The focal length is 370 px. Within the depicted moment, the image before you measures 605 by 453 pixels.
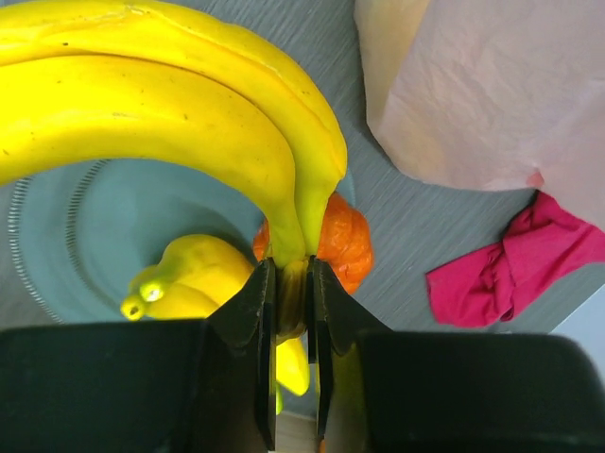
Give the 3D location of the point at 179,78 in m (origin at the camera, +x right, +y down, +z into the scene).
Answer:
(-0.033, -0.039, 0.097)

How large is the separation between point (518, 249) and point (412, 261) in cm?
10.8

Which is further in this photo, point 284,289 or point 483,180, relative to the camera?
point 483,180

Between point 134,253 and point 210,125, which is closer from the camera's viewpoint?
point 210,125

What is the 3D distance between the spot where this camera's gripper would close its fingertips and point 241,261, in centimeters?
10.5

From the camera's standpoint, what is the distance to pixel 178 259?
223 millimetres

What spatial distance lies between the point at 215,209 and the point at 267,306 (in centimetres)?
16.9

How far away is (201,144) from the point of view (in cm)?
10.0

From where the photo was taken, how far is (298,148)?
0.119m

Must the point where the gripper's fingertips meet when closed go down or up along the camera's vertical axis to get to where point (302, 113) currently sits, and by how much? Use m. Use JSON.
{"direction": "up", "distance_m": 0.052}

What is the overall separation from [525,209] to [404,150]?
199 mm

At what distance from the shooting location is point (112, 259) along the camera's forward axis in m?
0.245

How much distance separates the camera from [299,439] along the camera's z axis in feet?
1.286

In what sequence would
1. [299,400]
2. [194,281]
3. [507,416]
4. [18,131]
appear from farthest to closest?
[299,400]
[194,281]
[18,131]
[507,416]

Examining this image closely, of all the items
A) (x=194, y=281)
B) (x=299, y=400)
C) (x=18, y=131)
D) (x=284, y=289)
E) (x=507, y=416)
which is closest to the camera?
(x=507, y=416)

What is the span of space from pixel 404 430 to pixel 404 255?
33.2 centimetres

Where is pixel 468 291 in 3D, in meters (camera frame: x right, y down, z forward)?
(0.177, 0.070, 0.396)

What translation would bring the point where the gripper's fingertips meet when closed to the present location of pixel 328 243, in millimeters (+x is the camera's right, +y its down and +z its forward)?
(17, -7, 72)

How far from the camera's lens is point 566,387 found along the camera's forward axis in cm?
3.0

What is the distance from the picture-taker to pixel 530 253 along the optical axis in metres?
0.369

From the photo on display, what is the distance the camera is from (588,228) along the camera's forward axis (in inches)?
14.91

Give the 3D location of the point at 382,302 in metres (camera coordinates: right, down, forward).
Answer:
(0.079, 0.077, 0.374)

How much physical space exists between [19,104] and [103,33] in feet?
0.086

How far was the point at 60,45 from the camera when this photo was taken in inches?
3.49

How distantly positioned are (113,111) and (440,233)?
0.314 m

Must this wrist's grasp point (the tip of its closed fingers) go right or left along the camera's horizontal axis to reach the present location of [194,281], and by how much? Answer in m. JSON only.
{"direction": "left", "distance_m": 0.062}

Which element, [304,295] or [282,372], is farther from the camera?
[282,372]
